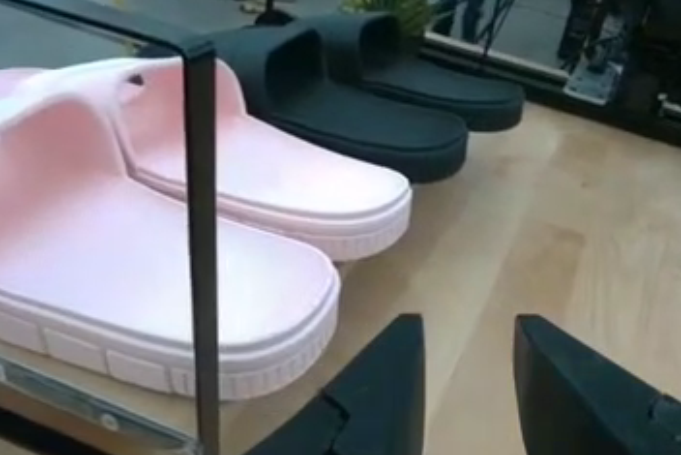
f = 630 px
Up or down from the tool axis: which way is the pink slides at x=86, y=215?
Shift down.

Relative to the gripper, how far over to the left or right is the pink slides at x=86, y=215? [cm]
Estimate: 14.9 cm to the left.

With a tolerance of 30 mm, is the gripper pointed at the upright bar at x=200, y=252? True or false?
false

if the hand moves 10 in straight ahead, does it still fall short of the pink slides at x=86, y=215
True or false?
false

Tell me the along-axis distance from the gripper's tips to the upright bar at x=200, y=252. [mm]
Still 62 mm.

